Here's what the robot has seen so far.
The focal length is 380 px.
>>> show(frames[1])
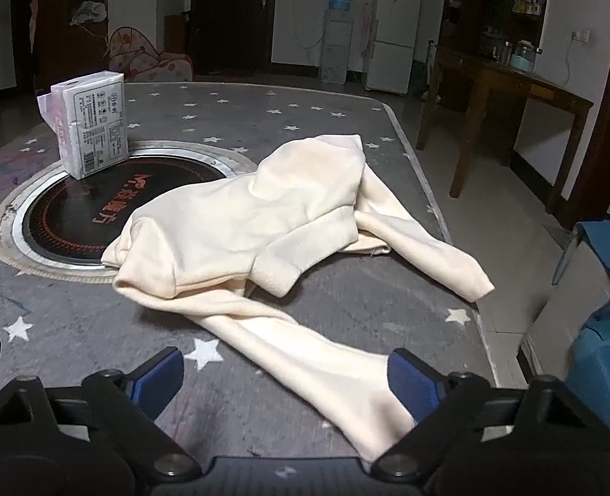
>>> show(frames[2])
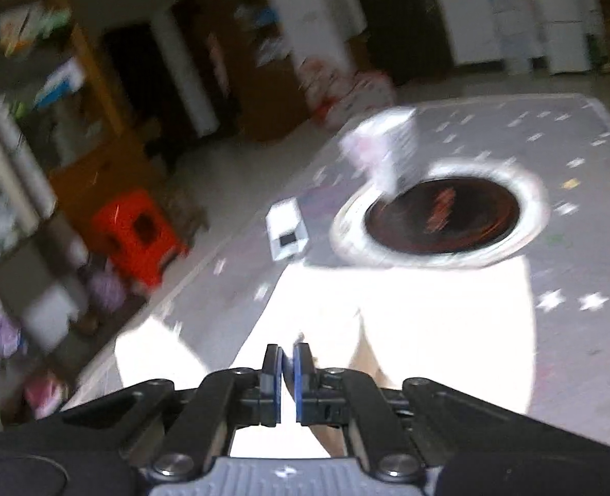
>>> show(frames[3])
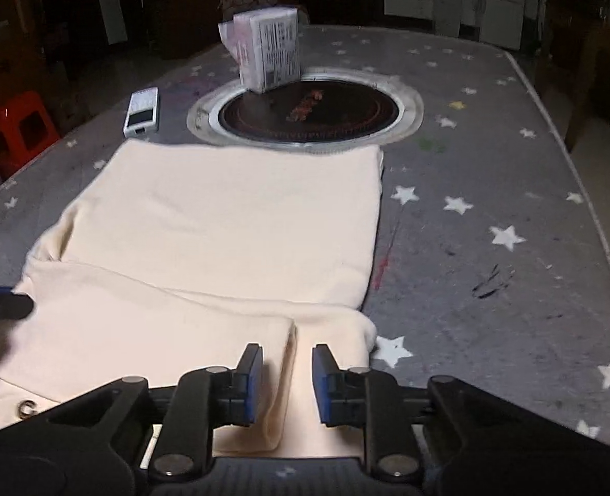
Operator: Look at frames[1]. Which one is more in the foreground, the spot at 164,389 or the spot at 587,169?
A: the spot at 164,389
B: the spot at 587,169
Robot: A
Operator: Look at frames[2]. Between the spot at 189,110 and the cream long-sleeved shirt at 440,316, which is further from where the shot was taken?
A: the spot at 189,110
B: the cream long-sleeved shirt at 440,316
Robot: A
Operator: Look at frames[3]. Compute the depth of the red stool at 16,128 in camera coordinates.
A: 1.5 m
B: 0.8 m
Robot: A
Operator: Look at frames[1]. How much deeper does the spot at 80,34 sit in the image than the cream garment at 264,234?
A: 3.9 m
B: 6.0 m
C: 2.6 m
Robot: C
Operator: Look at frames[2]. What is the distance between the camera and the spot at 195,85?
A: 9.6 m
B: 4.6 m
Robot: B
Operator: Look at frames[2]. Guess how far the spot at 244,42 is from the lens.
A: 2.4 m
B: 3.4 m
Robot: B
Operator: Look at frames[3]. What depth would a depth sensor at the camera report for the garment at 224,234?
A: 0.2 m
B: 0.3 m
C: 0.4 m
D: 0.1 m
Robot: B
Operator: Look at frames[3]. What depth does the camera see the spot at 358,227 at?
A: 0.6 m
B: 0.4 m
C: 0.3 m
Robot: C
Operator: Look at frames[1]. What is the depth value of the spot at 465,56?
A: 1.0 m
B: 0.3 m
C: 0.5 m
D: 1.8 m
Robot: D
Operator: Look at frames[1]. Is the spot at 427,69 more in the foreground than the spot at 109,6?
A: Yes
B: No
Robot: B
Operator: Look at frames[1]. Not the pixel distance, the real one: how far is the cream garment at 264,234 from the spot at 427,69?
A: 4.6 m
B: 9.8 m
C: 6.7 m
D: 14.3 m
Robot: A
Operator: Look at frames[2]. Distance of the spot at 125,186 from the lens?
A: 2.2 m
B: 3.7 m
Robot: A
